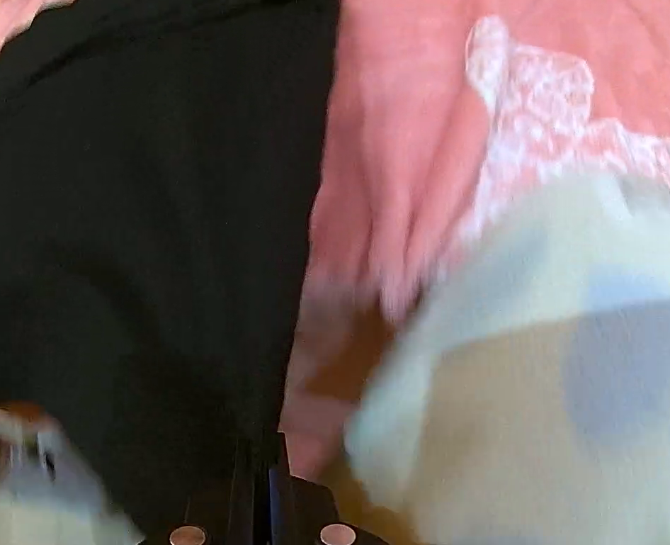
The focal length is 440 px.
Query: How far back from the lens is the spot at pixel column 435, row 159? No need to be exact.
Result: ~20 cm.
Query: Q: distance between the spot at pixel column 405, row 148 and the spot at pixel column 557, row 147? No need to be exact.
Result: ~8 cm.
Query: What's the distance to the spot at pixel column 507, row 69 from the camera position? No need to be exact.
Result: ~22 cm.
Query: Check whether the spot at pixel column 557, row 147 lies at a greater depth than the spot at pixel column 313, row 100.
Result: No.
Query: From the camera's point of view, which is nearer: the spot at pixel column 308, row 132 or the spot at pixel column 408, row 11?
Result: The spot at pixel column 308, row 132.
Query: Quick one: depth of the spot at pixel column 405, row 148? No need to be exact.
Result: ~21 cm.
